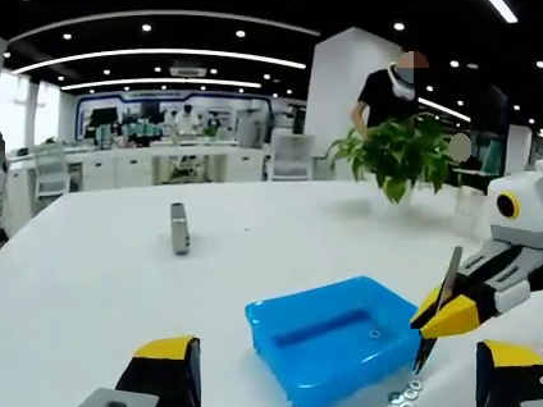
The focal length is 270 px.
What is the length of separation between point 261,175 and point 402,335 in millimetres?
2524

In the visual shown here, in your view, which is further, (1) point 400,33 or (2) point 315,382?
(1) point 400,33

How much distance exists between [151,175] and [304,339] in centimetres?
242.3

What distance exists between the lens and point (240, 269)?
1.450ft

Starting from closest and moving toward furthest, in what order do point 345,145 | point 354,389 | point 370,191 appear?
point 354,389, point 345,145, point 370,191

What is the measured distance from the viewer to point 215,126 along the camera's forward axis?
5.167 meters

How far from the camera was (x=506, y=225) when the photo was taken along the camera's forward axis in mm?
175

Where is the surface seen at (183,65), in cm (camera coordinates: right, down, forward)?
(-192.4, -270.4, 477.2)

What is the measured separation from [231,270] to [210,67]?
546.0 cm

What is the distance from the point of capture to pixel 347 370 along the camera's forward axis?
17.6 centimetres

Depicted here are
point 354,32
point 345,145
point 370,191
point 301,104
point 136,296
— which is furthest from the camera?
point 301,104

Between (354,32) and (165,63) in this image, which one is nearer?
(354,32)

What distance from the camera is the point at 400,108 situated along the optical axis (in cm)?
148.6

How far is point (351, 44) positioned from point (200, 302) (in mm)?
3211

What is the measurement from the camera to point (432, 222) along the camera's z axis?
72.6cm

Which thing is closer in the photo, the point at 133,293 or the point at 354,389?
the point at 354,389

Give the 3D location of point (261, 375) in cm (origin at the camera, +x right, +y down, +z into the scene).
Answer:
(-1.9, 16.7, 22.8)

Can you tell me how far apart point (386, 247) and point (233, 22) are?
4.065 m

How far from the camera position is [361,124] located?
1.585m

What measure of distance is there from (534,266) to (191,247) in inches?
20.71

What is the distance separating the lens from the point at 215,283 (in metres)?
0.395

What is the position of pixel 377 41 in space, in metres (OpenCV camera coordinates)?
(1.148, -1.995, 2.670)

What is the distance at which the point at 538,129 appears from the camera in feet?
9.951
